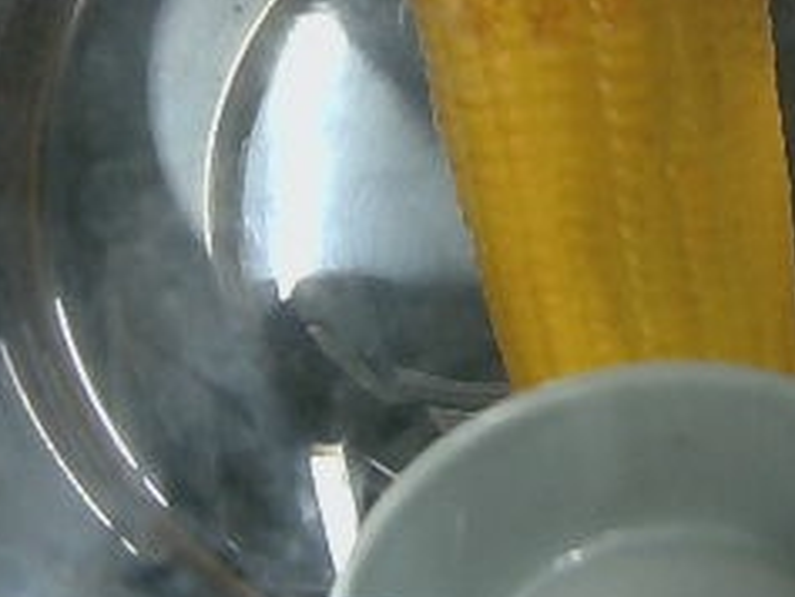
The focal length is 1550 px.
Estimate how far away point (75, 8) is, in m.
0.224
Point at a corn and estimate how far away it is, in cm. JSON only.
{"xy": [588, 5], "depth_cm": 20.8}
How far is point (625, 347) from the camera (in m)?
0.220
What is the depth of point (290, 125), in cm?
26.7
